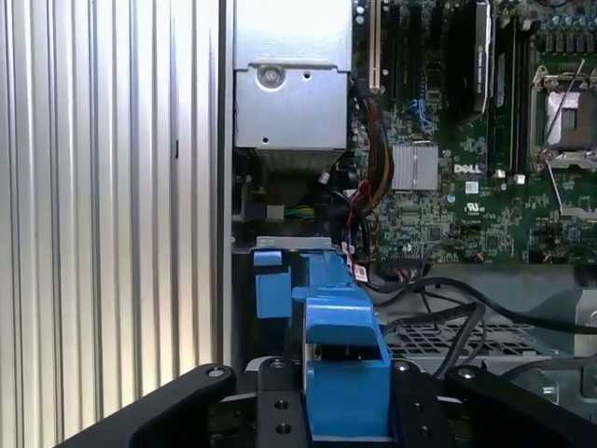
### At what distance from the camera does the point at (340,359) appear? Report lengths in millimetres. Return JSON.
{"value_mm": 104}

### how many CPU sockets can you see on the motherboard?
One

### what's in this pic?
A top-down view of an open Dell computer with a green motherboard, metal boxes, cables and blue plastic parts, next to a ribbed metallic surface, with a black gripper at the bottom.

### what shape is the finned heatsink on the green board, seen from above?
Roughly square

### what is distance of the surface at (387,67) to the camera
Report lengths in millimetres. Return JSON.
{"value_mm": 353}

